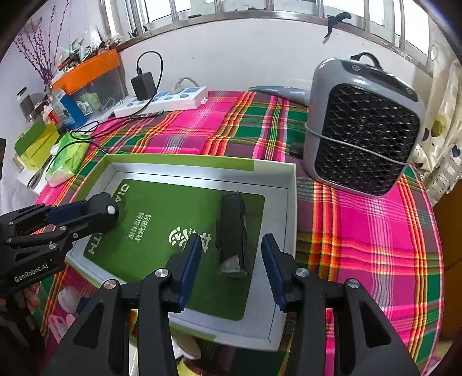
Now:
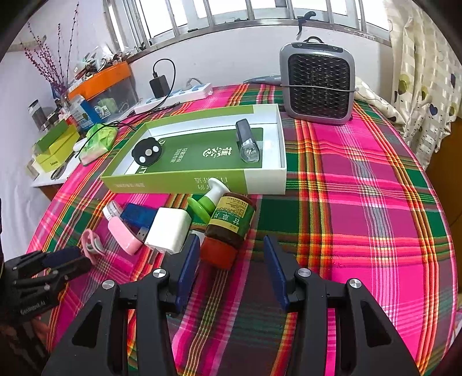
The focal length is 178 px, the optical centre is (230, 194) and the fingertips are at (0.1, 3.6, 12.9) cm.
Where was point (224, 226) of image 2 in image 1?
out of view
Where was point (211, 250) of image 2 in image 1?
out of view
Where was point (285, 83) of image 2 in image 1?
[316, 129]
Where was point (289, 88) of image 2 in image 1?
[320, 141]
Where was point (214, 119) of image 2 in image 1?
[196, 168]
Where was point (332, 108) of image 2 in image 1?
[374, 183]
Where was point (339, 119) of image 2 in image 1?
[376, 197]
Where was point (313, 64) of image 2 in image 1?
[371, 111]
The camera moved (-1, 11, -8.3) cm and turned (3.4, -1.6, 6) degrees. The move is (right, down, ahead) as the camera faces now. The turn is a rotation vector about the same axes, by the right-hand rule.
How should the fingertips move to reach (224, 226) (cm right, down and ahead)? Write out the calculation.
Match in image 1: out of view, so can't triangulate
Depth by eye ≈ 12.6 cm
Right of the camera = (x − centre x) × depth ÷ focal length = (224 − 230) × 12.6 ÷ 178 = -0.4 cm
Down from the camera = (y − centre y) × depth ÷ focal length = (226 − 194) × 12.6 ÷ 178 = 2.3 cm
From the fingertips = (right, down, depth) − fingertips = (-0.4, 2.3, 12.6) − (0.1, 3.6, 12.9) = (-0.5, -1.3, -0.3) cm
Between the fingers? maybe
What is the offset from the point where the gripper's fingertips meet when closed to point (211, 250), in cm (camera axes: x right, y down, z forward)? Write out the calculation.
Match in image 1: out of view, so can't triangulate
Depth by eye ≈ 12.1 cm
Right of the camera = (x − centre x) × depth ÷ focal length = (211 − 230) × 12.1 ÷ 178 = -1.3 cm
Down from the camera = (y − centre y) × depth ÷ focal length = (250 − 194) × 12.1 ÷ 178 = 3.8 cm
From the fingertips = (right, down, depth) − fingertips = (-1.3, 3.8, 12.1) − (0.1, 3.6, 12.9) = (-1.4, 0.2, -0.8) cm
Between the fingers? yes
